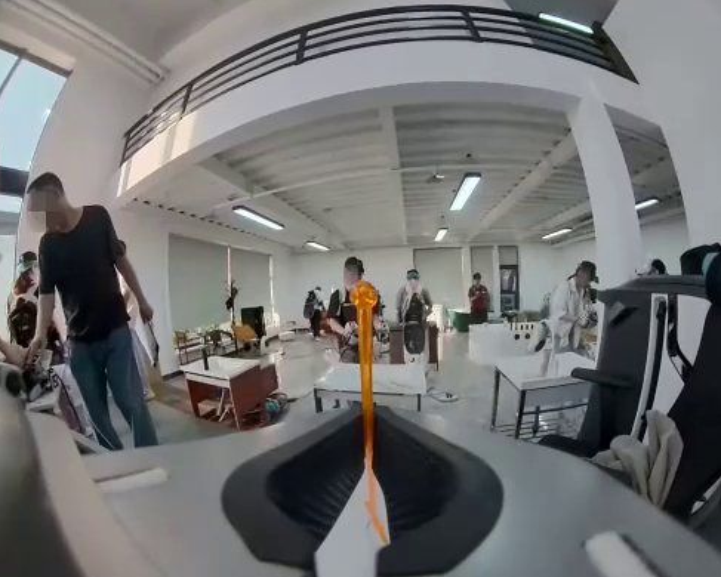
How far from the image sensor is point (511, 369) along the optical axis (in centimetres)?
129.7

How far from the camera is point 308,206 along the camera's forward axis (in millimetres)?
3832

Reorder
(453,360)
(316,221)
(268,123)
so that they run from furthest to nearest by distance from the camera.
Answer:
1. (316,221)
2. (453,360)
3. (268,123)

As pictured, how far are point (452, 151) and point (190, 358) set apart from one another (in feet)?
17.490

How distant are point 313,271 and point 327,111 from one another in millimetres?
3750

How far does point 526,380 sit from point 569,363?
473mm

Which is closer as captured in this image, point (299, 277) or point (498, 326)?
point (498, 326)

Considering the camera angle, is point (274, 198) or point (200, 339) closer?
point (274, 198)

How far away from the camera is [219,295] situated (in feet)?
14.957

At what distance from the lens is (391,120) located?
5.214 feet

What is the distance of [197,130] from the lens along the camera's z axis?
1.517 meters

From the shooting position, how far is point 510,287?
436.5 centimetres

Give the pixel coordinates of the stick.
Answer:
[366,370]

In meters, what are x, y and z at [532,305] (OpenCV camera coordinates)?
(3.897, 0.352, 4.287)

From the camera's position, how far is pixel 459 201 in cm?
297.3

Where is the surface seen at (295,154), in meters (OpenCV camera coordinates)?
(-0.742, -1.512, 2.300)

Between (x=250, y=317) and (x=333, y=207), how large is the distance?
2.987 m

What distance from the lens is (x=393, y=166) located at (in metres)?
2.320
